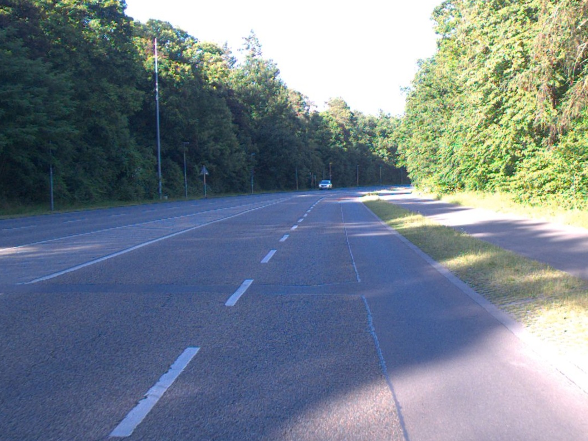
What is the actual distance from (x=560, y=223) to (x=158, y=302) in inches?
819

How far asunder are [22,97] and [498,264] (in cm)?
3510

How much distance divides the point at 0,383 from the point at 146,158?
239 ft

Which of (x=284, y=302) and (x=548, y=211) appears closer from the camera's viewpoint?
(x=284, y=302)

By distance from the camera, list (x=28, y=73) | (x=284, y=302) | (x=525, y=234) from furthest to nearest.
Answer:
1. (x=28, y=73)
2. (x=525, y=234)
3. (x=284, y=302)

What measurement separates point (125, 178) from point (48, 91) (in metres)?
24.4

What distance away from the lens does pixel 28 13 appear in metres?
55.1

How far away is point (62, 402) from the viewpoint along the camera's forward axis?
6376 millimetres

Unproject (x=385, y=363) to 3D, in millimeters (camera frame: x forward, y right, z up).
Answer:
(7797, 789, -1178)

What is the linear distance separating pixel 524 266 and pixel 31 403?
1093 cm

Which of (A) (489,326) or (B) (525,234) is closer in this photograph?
(A) (489,326)

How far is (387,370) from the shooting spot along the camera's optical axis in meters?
7.50

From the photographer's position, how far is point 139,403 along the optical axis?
6.44m

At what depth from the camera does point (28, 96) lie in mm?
46215

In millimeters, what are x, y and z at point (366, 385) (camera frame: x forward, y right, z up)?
(6870, 552, -1193)

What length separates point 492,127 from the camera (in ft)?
145

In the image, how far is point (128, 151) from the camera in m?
69.5

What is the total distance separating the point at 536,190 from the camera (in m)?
37.6

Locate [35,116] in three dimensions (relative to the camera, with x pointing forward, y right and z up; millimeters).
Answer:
(46686, -13171, 5072)

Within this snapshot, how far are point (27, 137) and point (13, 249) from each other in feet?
85.8

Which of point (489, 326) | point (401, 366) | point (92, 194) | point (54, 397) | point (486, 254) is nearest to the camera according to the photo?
point (54, 397)

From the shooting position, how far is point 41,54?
178 feet

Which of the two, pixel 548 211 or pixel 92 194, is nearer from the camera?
pixel 548 211
